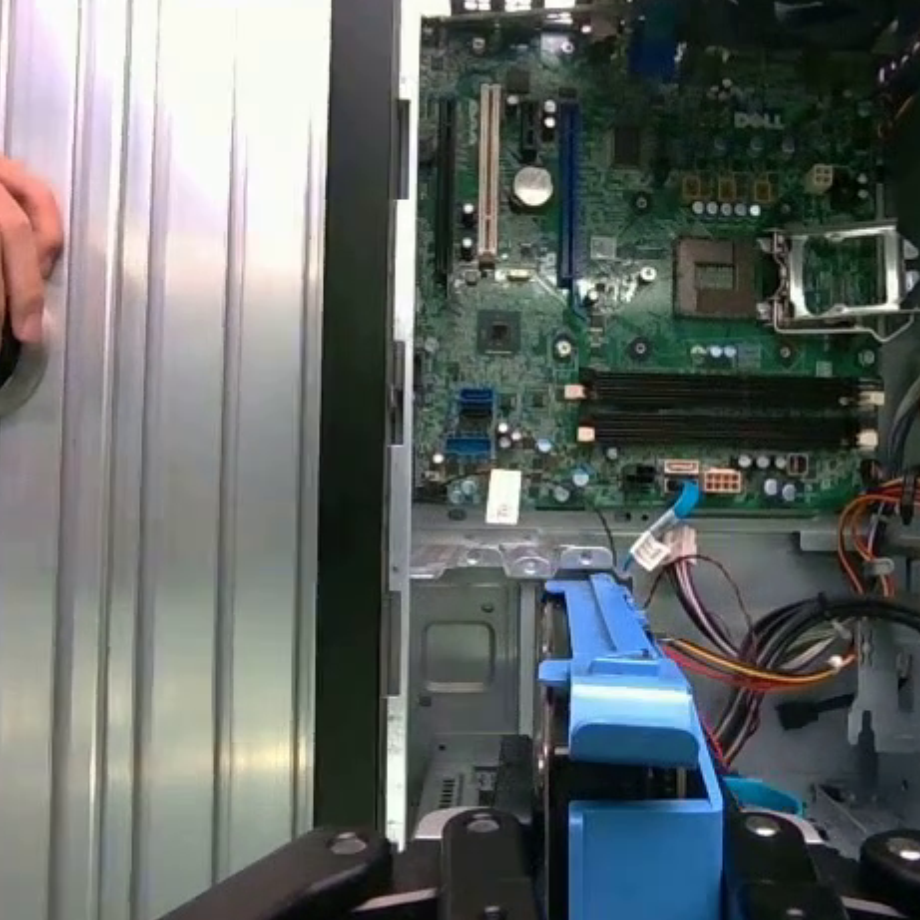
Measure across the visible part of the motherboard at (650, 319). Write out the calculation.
True size ≈ 22.6 cm
Opposite edges: (645, 507), (657, 72)
Size in the image = √((657 - 645)² + (507 - 72)²) = 435 px
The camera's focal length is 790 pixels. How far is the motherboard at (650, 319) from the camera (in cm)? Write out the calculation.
Distance = focal length · true size / size in the image = 790 · 22.6 / 435 = 41.0 cm
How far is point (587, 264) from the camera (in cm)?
40.2
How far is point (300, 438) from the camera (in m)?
0.406
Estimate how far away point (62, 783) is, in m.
0.391
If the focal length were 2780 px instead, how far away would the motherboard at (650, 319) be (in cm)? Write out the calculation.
Distance = focal length · true size / size in the image = 2780 · 22.6 / 435 = 144.4 cm
